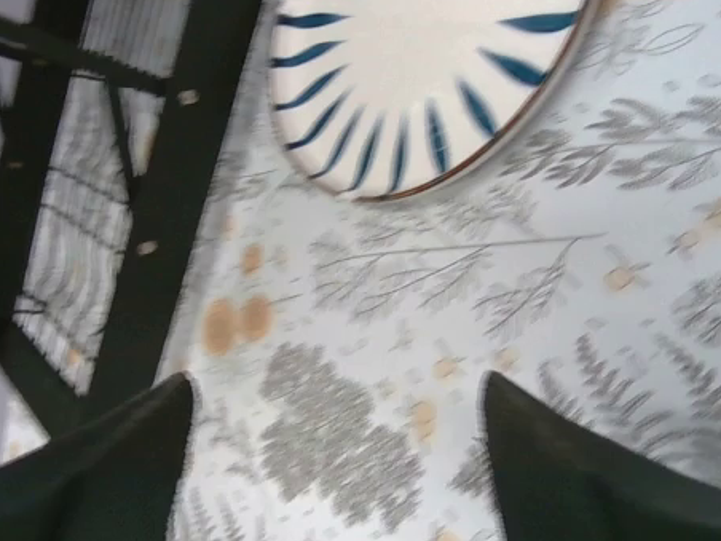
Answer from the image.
Question: How far apart, point to point, are point (543, 364) and point (717, 251)? Give it in millimetres. No need to be exact. Format: JSON
Answer: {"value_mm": 76}

Question: Which is the far one, point (230, 216) or point (717, 251)? Format: JSON
Answer: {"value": "point (230, 216)"}

Question: Say the depth of point (613, 235). Give it in millimetres. No need to be exact. Format: JSON
Answer: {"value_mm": 246}

Question: Assess if point (224, 93) is at a larger distance from the camera than point (543, 364). Format: JSON
Answer: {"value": true}

Question: Is point (114, 308) less than 560 mm out from the lens? Format: JSON
Answer: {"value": true}

Question: what is distance of point (316, 88) to the camera
Give it in millimetres. No need to be exact. Format: JSON
Answer: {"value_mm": 368}

Question: Length of the straight line joining point (114, 308) and point (613, 235)? Give it in millimetres. No need to be exact. Format: JSON
Answer: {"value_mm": 285}

